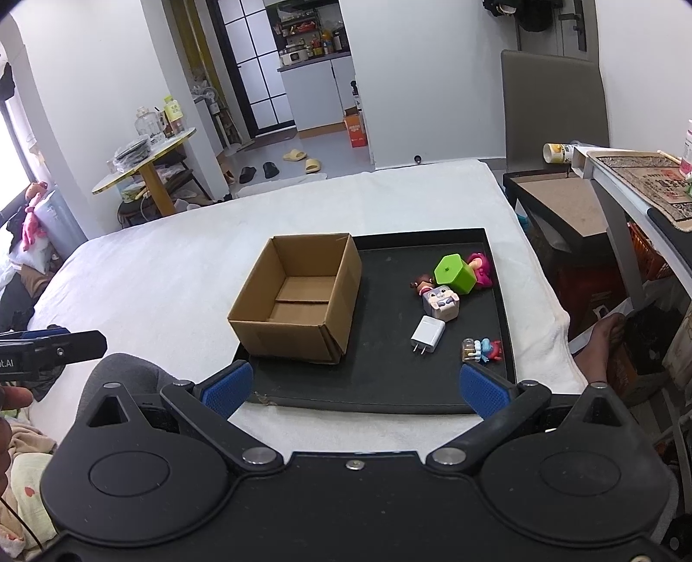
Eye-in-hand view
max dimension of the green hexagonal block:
66 mm.
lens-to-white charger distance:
455 mm.
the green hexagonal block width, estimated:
45 mm.
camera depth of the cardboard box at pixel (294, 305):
564 mm.
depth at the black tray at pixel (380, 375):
447 mm.
